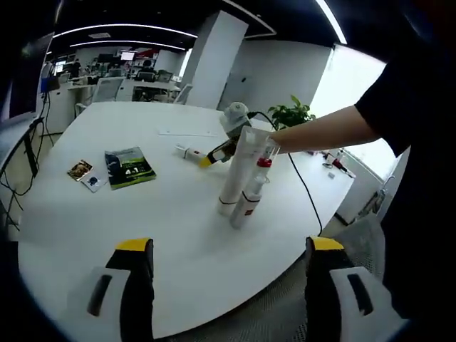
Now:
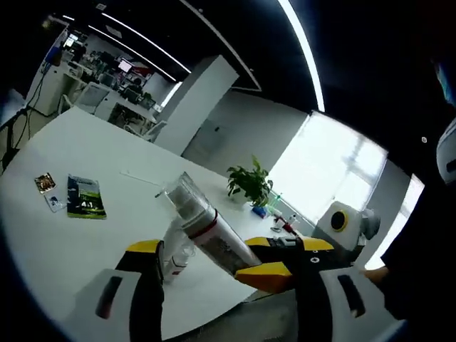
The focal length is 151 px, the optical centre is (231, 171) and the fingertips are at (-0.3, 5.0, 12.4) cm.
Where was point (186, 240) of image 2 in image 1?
[255, 167]
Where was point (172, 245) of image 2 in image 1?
[240, 178]
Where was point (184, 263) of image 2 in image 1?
[257, 197]
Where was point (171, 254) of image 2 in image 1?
[240, 189]
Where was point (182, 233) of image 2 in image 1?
[249, 159]
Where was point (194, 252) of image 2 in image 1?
[267, 178]
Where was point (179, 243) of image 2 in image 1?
[248, 173]
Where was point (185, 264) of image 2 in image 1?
[259, 197]
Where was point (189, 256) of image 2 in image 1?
[263, 185]
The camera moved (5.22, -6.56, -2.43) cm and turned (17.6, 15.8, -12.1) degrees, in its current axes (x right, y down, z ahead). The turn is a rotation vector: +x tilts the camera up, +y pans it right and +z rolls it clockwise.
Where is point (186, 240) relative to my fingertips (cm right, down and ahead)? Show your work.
Same point in image 1: (255, 167)
Lens distortion: too large to triangulate
Depth by eye ≈ 28.0 cm
Right of the camera ≈ -9.3 cm
Down from the camera ≈ 14.4 cm
From the fingertips = (right, down, depth) - fingertips = (-9.3, 14.4, 28.0) - (-0.3, 5.0, 12.4) = (-9.0, 9.4, 15.6) cm
Is that point where the fingertips would close? no
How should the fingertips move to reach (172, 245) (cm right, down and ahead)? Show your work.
Same point in image 1: (240, 178)
Lens distortion: too large to triangulate
Depth by eye ≈ 26.3 cm
Right of the camera ≈ -11.8 cm
Down from the camera ≈ 15.1 cm
From the fingertips = (right, down, depth) - fingertips = (-11.8, 15.1, 26.3) - (-0.3, 5.0, 12.4) = (-11.5, 10.1, 13.9) cm
Is that point where the fingertips would close? no
